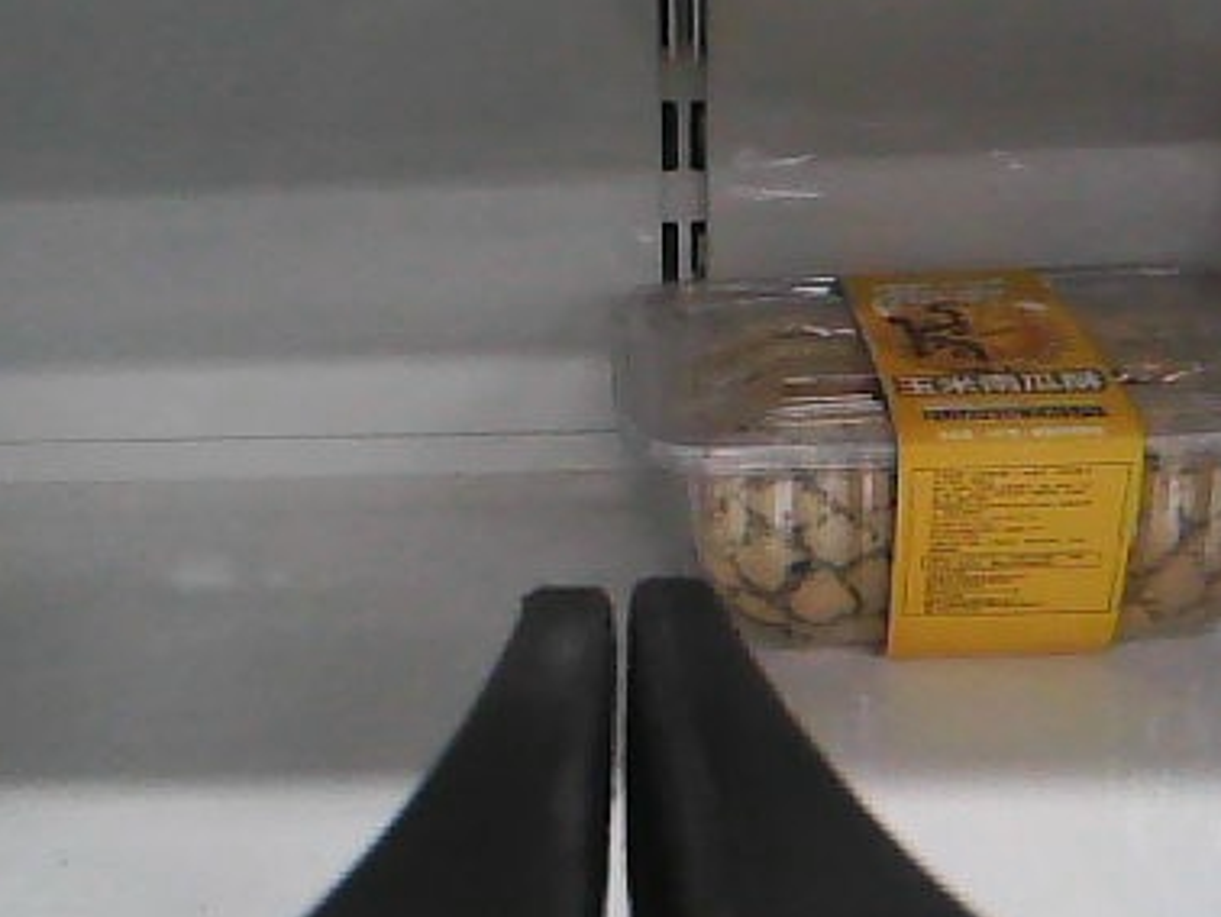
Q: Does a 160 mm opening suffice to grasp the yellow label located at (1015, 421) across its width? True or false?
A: true
